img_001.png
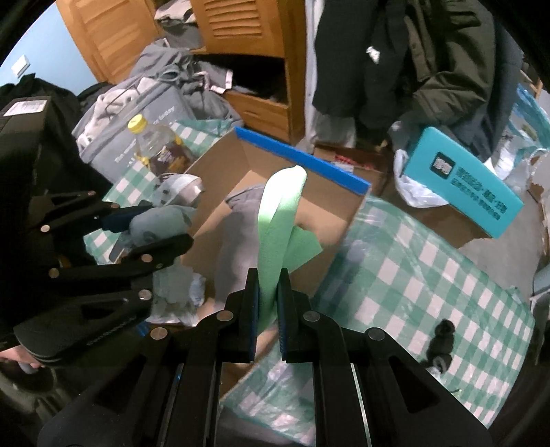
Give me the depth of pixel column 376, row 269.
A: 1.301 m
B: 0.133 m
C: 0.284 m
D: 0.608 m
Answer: C: 0.284 m
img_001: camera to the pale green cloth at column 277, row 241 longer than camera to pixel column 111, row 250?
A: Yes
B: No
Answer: B: No
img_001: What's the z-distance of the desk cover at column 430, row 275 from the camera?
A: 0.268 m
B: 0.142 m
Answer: A: 0.268 m
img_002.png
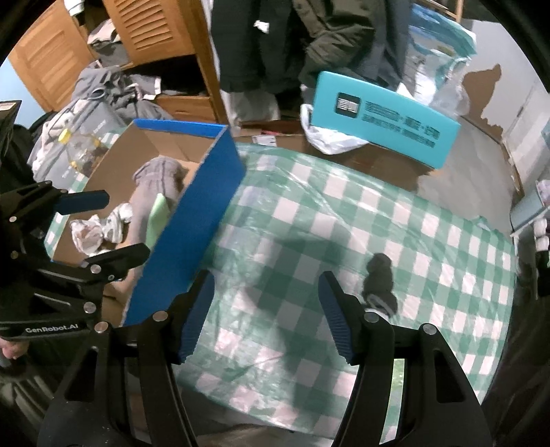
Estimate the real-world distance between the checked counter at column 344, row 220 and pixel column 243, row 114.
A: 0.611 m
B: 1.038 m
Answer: A: 0.611 m
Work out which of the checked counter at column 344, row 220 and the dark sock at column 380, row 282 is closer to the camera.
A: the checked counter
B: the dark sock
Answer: B: the dark sock
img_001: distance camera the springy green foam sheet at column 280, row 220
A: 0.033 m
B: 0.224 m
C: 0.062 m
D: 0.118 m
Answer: D: 0.118 m
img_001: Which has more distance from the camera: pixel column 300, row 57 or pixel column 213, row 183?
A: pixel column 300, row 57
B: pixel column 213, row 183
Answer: A: pixel column 300, row 57
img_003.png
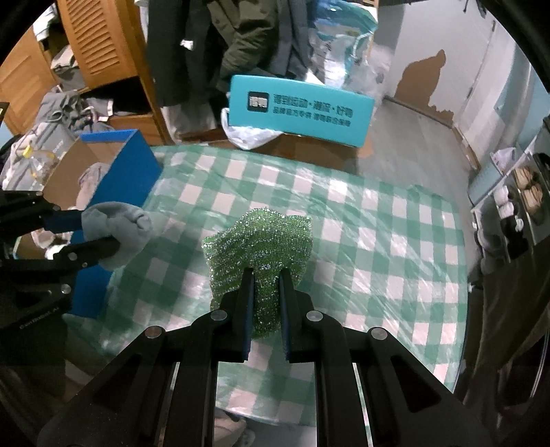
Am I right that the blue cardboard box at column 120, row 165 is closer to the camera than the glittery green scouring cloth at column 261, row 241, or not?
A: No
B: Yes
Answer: A: No
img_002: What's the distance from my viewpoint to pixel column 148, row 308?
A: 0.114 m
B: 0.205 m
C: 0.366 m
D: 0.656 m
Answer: B: 0.205 m
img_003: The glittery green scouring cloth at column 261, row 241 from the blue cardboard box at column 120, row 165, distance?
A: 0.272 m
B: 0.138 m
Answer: A: 0.272 m
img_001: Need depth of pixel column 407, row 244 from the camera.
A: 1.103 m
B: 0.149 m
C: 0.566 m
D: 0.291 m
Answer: D: 0.291 m
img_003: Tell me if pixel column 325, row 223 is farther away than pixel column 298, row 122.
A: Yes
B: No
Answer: B: No
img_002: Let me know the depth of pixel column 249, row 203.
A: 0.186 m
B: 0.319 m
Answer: B: 0.319 m
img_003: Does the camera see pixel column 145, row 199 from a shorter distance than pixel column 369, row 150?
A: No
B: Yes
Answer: B: Yes
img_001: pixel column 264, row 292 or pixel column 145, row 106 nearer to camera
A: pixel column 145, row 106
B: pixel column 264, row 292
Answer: B: pixel column 264, row 292
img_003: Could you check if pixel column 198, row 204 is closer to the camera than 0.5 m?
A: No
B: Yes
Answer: B: Yes
